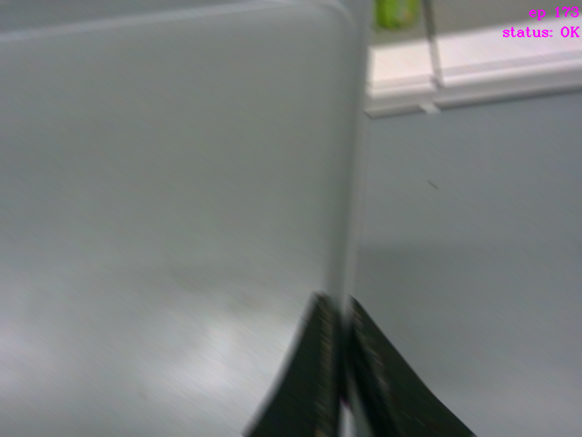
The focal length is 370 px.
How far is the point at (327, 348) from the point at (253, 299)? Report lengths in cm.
4.1
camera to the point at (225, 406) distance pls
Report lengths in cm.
10.0
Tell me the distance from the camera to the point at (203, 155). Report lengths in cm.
14.0
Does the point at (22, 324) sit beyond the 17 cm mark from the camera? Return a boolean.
False
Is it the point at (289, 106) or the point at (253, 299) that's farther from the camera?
point at (289, 106)
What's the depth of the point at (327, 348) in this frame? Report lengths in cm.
7.7
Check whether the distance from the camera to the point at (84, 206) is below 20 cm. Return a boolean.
True
